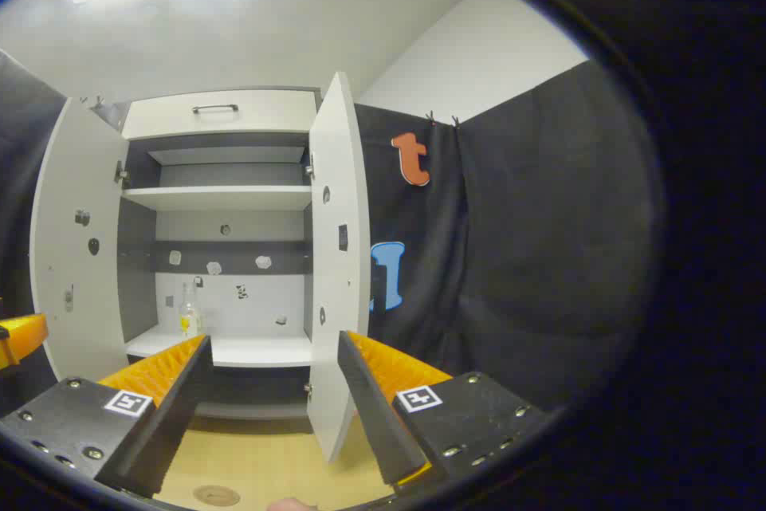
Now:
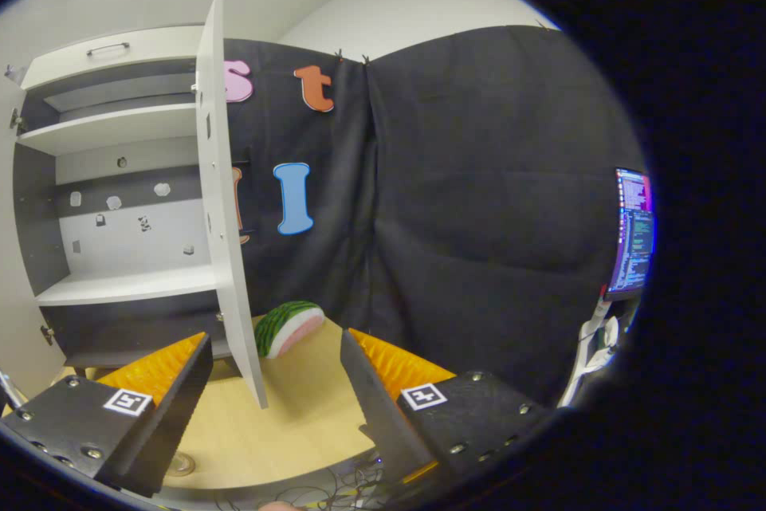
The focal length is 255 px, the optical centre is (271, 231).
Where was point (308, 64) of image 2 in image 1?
[404, 132]
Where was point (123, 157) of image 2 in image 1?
[226, 224]
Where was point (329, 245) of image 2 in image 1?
[414, 321]
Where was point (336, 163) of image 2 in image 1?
[430, 241]
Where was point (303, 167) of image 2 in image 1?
[399, 246]
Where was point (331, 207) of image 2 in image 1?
[421, 285]
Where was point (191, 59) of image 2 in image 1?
[303, 134]
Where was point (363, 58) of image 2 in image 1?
[453, 120]
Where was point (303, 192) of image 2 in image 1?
[396, 271]
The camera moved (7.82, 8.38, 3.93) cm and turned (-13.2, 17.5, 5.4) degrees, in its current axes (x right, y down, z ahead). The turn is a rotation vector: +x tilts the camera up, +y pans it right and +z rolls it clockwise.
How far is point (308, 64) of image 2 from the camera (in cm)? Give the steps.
Same point in image 1: (404, 132)
Lens distortion: too large to triangulate
Depth by eye ≈ 94.6 cm
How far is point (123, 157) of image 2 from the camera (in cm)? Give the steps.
Same point in image 1: (226, 224)
Lens distortion: too large to triangulate
Depth by eye ≈ 68.0 cm
